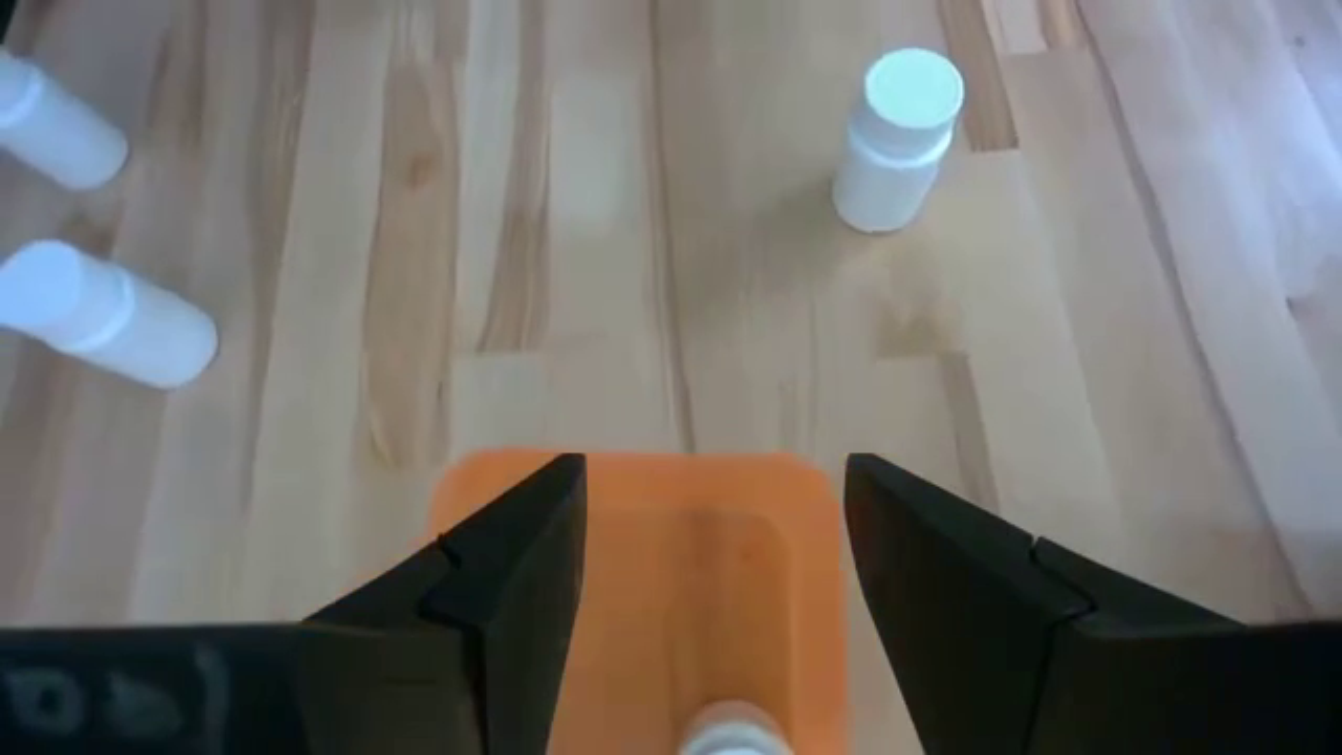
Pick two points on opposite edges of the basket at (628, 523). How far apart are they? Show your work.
Actual span ≈ 9.4 cm
Edges: (699, 456), (699, 709)
Span in pixels = 709 − 456 = 253 px
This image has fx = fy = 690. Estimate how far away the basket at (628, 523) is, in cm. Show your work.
Depth = focal length × actual span ÷ span in pixels = 690 × 9.4 ÷ 253 = 25.6 cm
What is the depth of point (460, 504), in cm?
27.4
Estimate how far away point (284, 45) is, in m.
0.371
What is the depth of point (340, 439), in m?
0.294
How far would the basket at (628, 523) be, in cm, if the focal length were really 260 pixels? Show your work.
Depth = focal length × actual span ÷ span in pixels = 260 × 9.4 ÷ 253 = 9.7 cm
